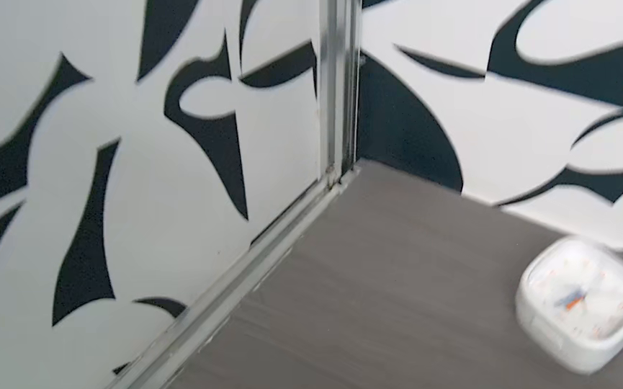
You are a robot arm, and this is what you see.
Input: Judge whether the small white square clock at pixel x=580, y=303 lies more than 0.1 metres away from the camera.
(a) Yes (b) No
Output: a
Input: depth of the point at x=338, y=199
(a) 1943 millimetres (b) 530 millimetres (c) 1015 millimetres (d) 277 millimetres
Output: b
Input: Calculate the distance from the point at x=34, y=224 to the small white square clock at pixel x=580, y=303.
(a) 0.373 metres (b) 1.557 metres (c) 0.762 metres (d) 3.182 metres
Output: a
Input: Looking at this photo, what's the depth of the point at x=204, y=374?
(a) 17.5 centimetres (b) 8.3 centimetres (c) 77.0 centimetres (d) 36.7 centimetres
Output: d
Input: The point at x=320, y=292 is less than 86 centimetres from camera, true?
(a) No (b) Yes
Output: b
